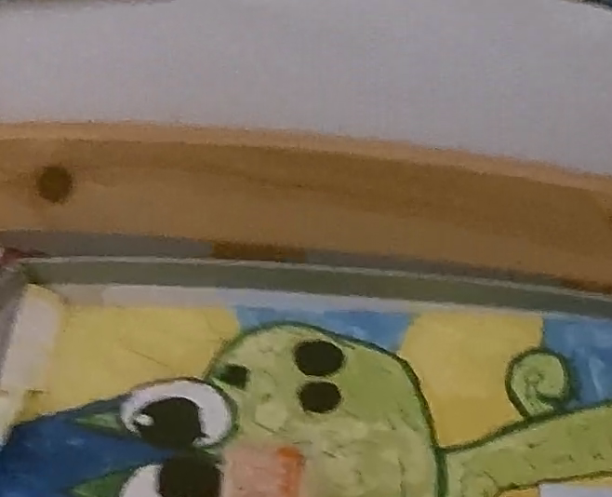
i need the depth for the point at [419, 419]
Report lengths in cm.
29.8 cm
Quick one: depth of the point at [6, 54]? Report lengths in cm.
37.3 cm
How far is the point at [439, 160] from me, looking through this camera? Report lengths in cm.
32.2 cm
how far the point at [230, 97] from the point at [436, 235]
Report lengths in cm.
14.0 cm
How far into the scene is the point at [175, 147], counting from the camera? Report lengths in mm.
324 mm
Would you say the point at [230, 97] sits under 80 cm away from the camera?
yes
